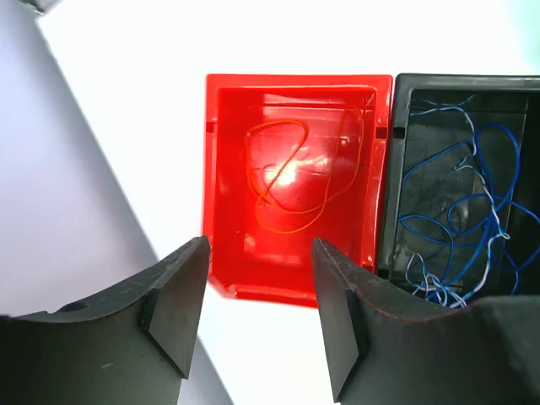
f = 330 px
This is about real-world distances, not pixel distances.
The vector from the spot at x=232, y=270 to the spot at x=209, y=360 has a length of 0.13 metres.
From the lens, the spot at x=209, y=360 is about 0.35 metres away.
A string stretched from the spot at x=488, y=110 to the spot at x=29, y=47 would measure 0.41 metres.
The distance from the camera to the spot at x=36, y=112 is 0.29 metres.
